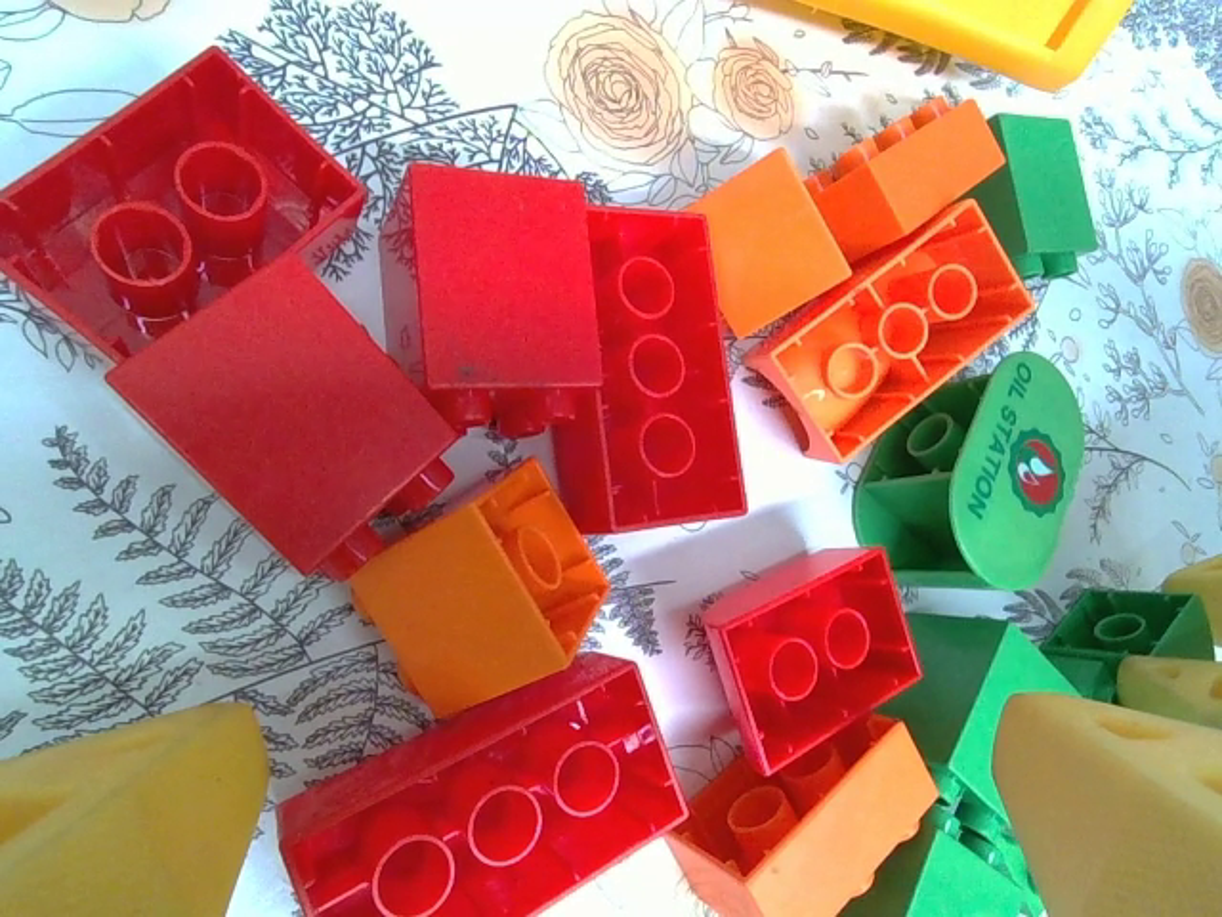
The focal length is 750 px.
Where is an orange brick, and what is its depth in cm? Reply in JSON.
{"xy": [485, 600], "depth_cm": 12.2}
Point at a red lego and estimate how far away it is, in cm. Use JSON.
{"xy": [524, 793], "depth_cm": 12.6}
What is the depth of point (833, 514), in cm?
19.2
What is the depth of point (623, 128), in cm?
17.8
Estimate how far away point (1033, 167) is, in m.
0.197
